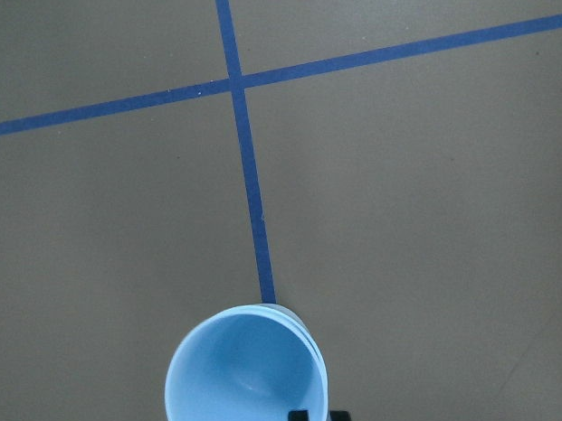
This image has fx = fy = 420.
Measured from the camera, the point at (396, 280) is 294 millimeters away.
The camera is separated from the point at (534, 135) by 294 millimeters.
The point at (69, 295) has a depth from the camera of 311 millimeters.
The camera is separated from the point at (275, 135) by 308 millimeters.
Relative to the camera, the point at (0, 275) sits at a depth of 316 millimeters.
